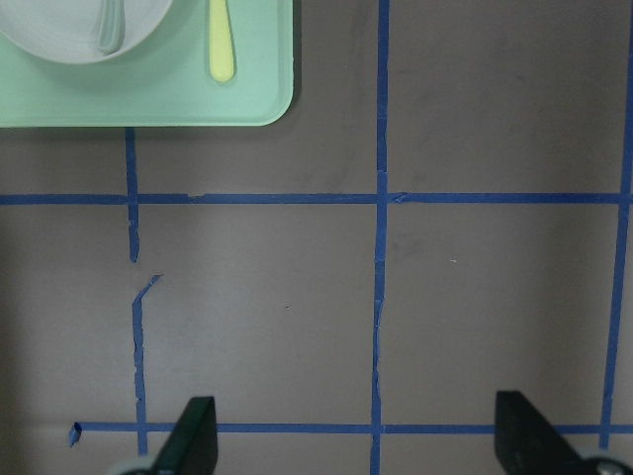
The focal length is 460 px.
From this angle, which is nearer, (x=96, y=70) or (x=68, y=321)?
(x=96, y=70)

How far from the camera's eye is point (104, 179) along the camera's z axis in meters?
0.452

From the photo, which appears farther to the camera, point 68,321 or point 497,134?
point 68,321

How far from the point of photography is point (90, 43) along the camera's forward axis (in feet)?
1.423

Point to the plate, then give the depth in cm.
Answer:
(59, 39), 43.4 cm

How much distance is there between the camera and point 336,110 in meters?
0.440

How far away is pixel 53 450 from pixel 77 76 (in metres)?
0.386

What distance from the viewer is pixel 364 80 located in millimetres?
436

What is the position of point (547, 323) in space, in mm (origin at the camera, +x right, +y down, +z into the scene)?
(231, 84, 461)

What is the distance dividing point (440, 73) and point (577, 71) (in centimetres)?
12.9

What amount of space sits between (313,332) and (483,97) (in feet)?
0.925

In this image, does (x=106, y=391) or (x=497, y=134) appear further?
(x=106, y=391)

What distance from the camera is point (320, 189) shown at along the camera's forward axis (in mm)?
449

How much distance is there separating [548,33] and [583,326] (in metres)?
0.287

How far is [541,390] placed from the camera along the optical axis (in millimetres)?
469

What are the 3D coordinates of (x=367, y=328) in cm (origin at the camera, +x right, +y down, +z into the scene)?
(5.0, 9.0, 46.4)

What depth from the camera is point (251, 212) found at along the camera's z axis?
17.82 inches

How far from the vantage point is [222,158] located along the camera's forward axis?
447mm
